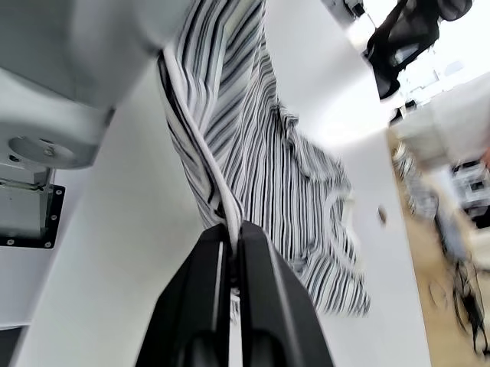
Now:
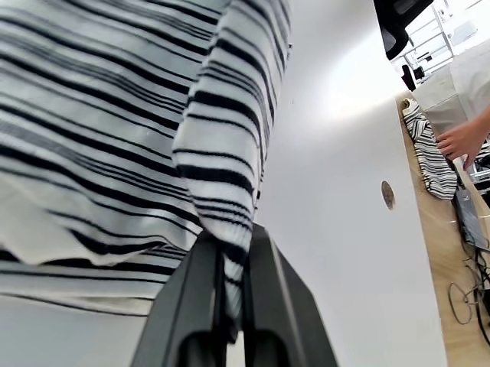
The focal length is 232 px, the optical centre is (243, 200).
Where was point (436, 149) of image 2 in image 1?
[419, 184]
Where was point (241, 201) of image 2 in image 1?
moved
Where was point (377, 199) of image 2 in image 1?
[376, 217]
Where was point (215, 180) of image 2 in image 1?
moved
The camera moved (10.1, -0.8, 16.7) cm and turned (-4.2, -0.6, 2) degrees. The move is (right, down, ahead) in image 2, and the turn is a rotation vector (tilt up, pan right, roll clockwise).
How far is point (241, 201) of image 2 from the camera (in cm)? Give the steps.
In image 1: it moved, so can't triangulate
Estimated depth ≈ 7.1 cm
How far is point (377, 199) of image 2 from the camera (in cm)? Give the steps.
In image 1: (376, 217)
Lens distortion: small
Without the rotation = (376, 217) rotated by (4.2, 0.6, -2) degrees = (379, 195)
Shift in y = 195 - 199 = -4 px, too small to triangulate
Estimated depth ≈ 32.3 cm
